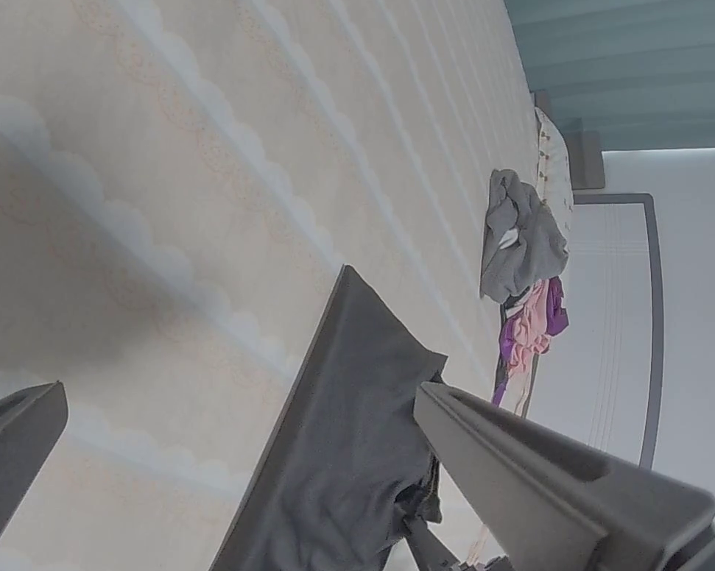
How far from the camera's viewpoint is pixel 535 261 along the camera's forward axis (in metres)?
0.614

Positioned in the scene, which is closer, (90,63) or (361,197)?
(90,63)

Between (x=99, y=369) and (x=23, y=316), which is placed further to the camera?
(x=99, y=369)

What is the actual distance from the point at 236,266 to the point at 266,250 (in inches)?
0.92

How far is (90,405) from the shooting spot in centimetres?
12.9

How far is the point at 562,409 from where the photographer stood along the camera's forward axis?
1.263m

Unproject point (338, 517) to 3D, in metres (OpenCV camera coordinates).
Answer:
(-0.006, 0.186, 0.294)

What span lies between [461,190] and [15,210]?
497mm

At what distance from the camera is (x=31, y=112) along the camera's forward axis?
91 mm

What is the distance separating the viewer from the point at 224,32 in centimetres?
16.0

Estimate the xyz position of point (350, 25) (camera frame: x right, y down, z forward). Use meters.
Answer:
(0.005, -0.199, 0.258)

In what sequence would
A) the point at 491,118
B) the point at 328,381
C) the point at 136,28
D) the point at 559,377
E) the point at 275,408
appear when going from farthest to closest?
the point at 559,377 > the point at 491,118 > the point at 328,381 > the point at 275,408 > the point at 136,28

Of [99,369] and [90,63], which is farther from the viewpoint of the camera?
[99,369]

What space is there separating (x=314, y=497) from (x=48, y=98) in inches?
11.13

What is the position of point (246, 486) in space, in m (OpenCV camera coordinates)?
(-0.061, 0.126, 0.220)

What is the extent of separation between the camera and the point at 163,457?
165 mm

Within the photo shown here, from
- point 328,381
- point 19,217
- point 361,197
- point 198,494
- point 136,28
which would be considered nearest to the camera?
point 19,217

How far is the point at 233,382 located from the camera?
199mm

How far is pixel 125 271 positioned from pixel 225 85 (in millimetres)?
106

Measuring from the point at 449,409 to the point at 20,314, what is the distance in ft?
0.451

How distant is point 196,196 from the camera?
0.530ft

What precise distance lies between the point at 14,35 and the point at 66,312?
0.107 metres

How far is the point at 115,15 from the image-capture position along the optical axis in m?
0.110
